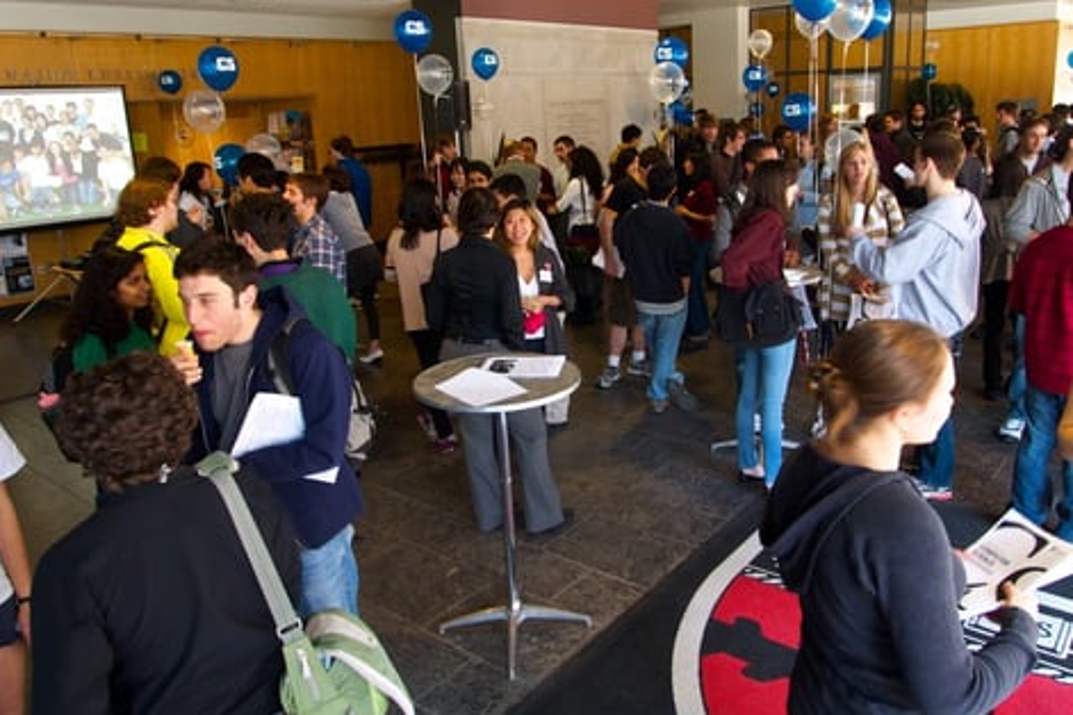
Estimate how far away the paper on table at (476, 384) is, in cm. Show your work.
Endpoints: (436, 386), (526, 391)
True size ≈ 30.5 cm
Size in pixels = √((526 - 436)² + (391 - 386)²) = 90 px
Focal length ≈ 840 px
Distance = focal length × true size / size in pixels = 840 × 30.5 / 90 = 284.7 cm
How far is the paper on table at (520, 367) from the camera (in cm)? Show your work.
Endpoints: (483, 367), (566, 364)
True size ≈ 30.7 cm
Size in pixels = √((566 - 483)² + (367 - 364)²) = 83 px
Distance = focal length × true size / size in pixels = 840 × 30.7 / 83 = 310.7 cm
